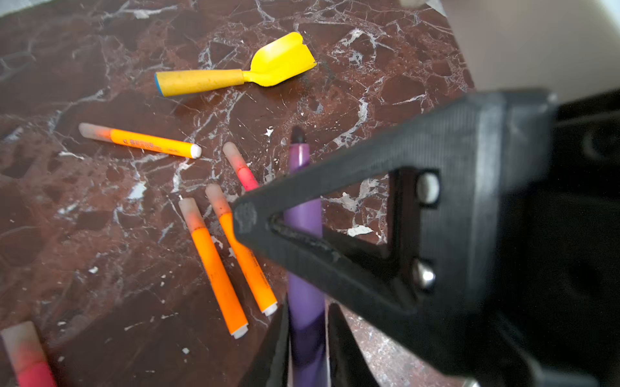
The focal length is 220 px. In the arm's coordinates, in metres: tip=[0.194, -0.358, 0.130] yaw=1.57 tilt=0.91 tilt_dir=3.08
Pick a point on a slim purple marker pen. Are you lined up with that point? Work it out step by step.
Slim purple marker pen: at (306, 299)
Going straight down, the gripper lands at: (307, 318)
Error right in the picture: about -0.002 m
Error up in the picture: about 0.007 m
Picture right, in the arm's axes = (cos(yaw), sin(yaw)) = (cos(1.57), sin(1.57)) = (0.001, 1.000)
Picture up, in the arm's axes = (-sin(yaw), cos(yaw)) = (-1.000, 0.001)
Move = error right * picture right + error up * picture up = -0.002 * (0.001, 1.000) + 0.007 * (-1.000, 0.001) = (-0.007, -0.002) m
New position = tip + move = (0.194, -0.358) + (-0.007, -0.002) = (0.187, -0.360) m
Length of the move = sqrt((-0.007)^2 + (-0.002)^2) = 0.007 m
Lined up (within 0.02 m)? 0.007 < 0.02, so yes
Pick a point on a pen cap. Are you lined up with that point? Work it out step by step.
Pen cap: at (214, 192)
Going straight down, the gripper lands at: (307, 318)
Error right in the picture: about -0.089 m
Error up in the picture: about 0.105 m
Picture right, in the arm's axes = (cos(yaw), sin(yaw)) = (cos(1.57), sin(1.57)) = (0.001, 1.000)
Picture up, in the arm's axes = (-sin(yaw), cos(yaw)) = (-1.000, 0.001)
Move = error right * picture right + error up * picture up = -0.089 * (0.001, 1.000) + 0.105 * (-1.000, 0.001) = (-0.105, -0.089) m
New position = tip + move = (0.194, -0.358) + (-0.105, -0.089) = (0.089, -0.447) m
Length of the move = sqrt((-0.105)^2 + (-0.089)^2) = 0.138 m
Lined up (within 0.02 m)? 0.138 >= 0.02, so no
